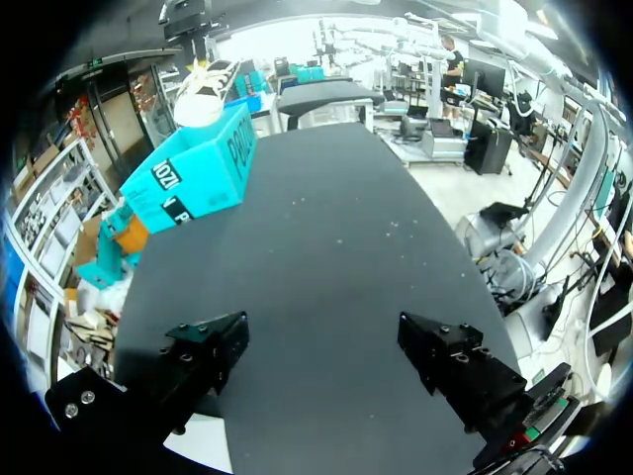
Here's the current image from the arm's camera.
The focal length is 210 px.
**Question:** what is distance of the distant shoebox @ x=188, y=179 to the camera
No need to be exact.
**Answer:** 34 cm

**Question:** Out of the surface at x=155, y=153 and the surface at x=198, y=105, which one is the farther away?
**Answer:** The surface at x=155, y=153

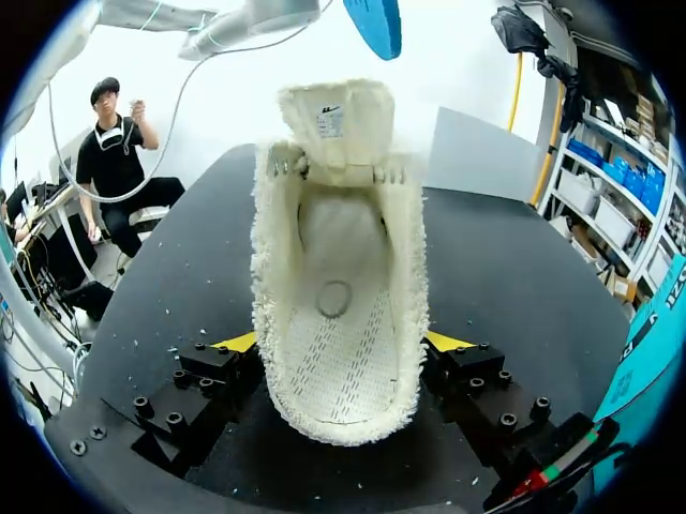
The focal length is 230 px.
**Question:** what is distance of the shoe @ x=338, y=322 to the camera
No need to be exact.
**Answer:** 13 cm

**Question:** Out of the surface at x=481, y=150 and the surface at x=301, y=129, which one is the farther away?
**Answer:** The surface at x=481, y=150

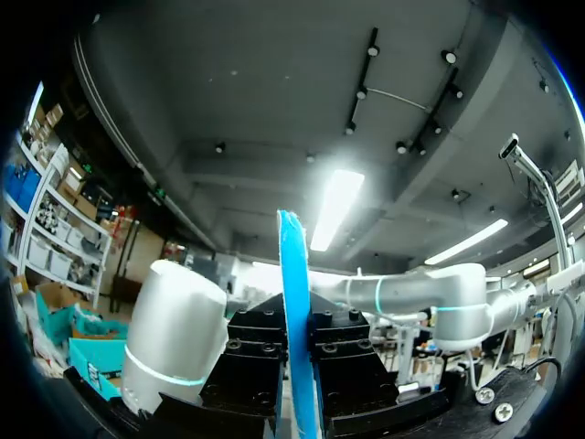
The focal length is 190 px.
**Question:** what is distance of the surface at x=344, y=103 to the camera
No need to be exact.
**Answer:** 156 cm

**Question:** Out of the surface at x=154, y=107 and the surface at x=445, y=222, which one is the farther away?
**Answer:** The surface at x=445, y=222

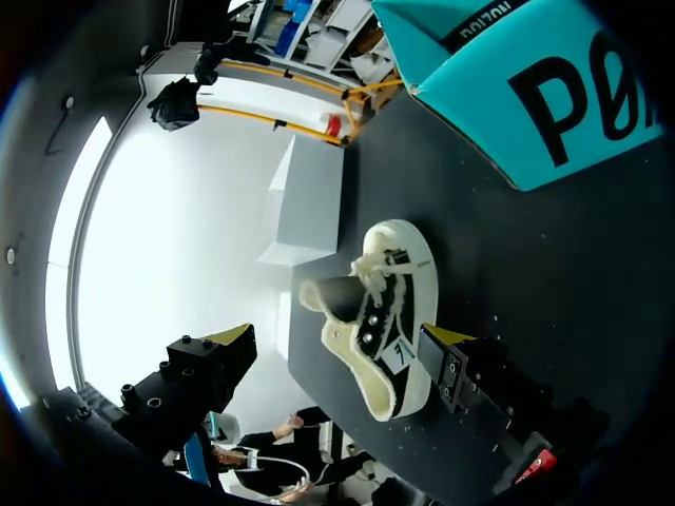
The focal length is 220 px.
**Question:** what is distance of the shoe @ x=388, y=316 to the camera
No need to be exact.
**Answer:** 22 cm

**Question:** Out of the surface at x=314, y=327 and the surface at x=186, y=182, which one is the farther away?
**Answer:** The surface at x=186, y=182

